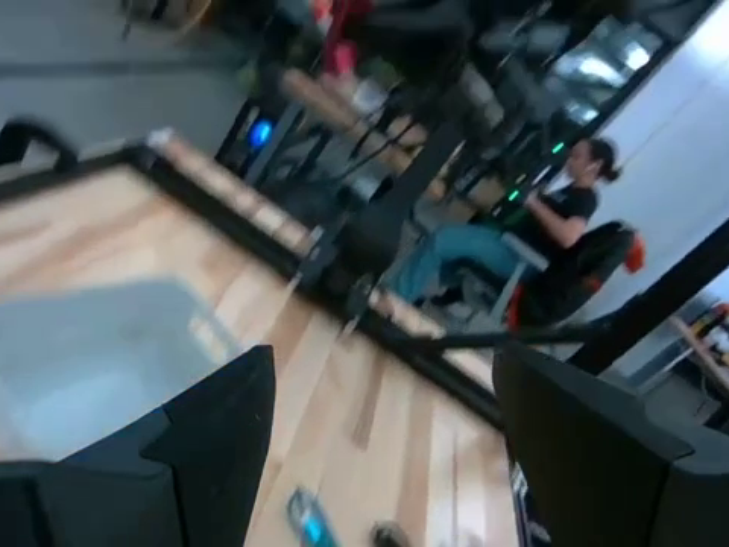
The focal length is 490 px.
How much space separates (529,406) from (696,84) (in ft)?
15.541

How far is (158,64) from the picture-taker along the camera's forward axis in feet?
11.521

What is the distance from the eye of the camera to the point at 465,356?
913mm

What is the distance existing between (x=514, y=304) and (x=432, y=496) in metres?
1.950

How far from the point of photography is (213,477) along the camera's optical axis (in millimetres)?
68

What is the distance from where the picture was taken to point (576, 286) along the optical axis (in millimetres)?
2196

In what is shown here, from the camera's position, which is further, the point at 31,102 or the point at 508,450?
the point at 31,102

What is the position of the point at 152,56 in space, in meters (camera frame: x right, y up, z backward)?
(-1.561, 1.593, -3.532)

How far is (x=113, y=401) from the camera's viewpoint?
16.40 inches

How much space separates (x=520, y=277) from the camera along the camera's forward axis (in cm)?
239.0

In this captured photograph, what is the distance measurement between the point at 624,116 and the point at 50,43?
4080mm

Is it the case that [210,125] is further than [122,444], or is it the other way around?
[210,125]

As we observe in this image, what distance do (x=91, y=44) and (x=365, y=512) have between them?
355.4 cm

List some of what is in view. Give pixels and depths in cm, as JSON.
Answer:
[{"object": "tray", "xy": [90, 365], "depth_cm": 42.9}]

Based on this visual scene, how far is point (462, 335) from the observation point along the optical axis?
75.4 centimetres

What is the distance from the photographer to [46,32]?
280.7cm

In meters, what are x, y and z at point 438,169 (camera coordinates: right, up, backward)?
(0.100, 0.142, -0.680)

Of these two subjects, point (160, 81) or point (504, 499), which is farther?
point (160, 81)
